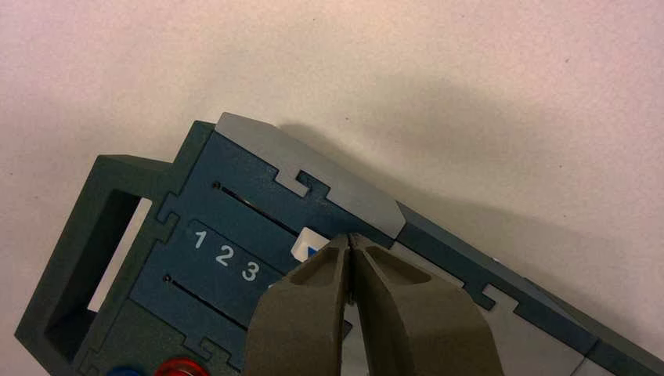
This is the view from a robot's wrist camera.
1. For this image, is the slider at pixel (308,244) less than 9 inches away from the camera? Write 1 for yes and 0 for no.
1
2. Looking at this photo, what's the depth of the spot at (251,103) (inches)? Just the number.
9.3
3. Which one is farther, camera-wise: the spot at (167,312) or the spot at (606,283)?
spot at (606,283)
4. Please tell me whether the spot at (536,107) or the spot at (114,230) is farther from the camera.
spot at (536,107)
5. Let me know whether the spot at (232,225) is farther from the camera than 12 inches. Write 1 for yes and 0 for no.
0
